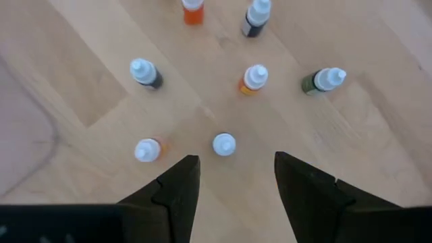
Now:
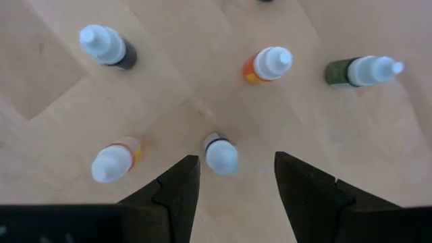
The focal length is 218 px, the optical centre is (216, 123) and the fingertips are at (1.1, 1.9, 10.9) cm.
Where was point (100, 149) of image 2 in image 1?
[137, 146]
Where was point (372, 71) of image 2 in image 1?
[329, 78]
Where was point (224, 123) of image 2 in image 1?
[227, 126]
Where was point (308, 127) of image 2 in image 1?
[293, 127]
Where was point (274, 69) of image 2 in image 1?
[256, 79]
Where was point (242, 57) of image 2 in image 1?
[237, 76]
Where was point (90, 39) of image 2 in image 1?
[138, 67]
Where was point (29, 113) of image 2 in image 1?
[88, 122]
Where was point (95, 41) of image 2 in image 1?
[140, 68]
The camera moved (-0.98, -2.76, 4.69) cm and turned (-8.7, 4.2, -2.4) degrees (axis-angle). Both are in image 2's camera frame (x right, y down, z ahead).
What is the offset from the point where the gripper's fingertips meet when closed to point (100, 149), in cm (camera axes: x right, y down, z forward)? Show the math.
Match in image 1: (137, 146)
Lens distortion: small
With the camera's turn undone = (137, 146) rotated by (8.7, -4.2, 2.4) degrees = (118, 109)
Shift in y = 109 - 149 = -40 px
Pixels from centre = 109 - 123 = -14 px
Depth = (focal length × move down - pixels from centre × move ahead) / shift = (218 × (-2.76) - (-14) × 4.69) / (-40) = (-601.68 - (-65.66)) / (-40) = -536.02 / (-40) = 13.4 cm
Right of the camera = (x - centre x) × depth / focal length = (100 - 216) × 13.4 / 218 = -7.1 cm
Down from the camera = (y - centre y) × depth / focal length = (149 - 123) × 13.4 / 218 = 1.6 cm
Offset = (right, down, depth) - fingertips = (-7.1, 1.6, 13.4) - (1.1, 1.9, 10.9) = (-8.2, -0.3, 2.5) cm
Would the fingertips close on that exact spot? no
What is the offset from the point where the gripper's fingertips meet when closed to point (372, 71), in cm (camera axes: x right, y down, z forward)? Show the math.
Match in image 1: (329, 78)
Lens distortion: small
With the camera's turn undone = (329, 78) rotated by (8.7, -4.2, 2.4) degrees = (316, 49)
Shift in x = 316 - 372 = -56 px
Pixels from centre = 316 - 216 = 100 px
Depth = (focal length × move right - pixels from centre × move ahead) / shift = (218 × (-0.98) - 100 × 4.69) / (-56) = (-213.64 - 469) / (-56) = -682.64 / (-56) = 12.2 cm
Right of the camera = (x - centre x) × depth / focal length = (372 - 216) × 12.2 / 218 = 8.7 cm
Down from the camera = (y - centre y) × depth / focal length = (71 - 123) × 12.2 / 218 = -2.9 cm
Offset = (right, down, depth) - fingertips = (8.7, -2.9, 12.2) - (1.1, 1.9, 10.9) = (7.6, -4.8, 1.3) cm
Would the fingertips close on that exact spot? no
